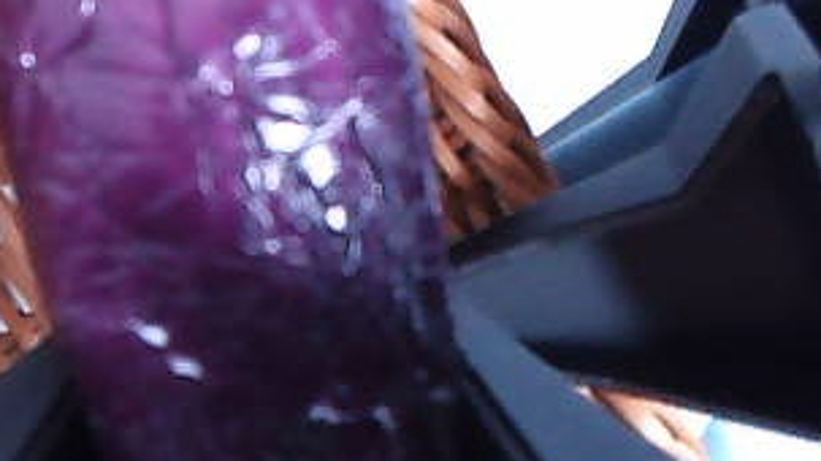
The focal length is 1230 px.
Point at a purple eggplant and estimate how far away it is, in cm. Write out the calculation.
Pixel: (215, 115)
Edges: (47, 297), (443, 231)
Apparent size = sqrt((443 - 47)^2 + (297 - 231)^2) = 401 px
Actual size ≈ 2.9 cm
Distance from the camera = focal length * actual size / apparent size = 1230 * 2.9 / 401 = 8.9 cm
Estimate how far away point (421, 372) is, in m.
0.093
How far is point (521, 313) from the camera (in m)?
0.177
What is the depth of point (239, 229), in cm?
8.3
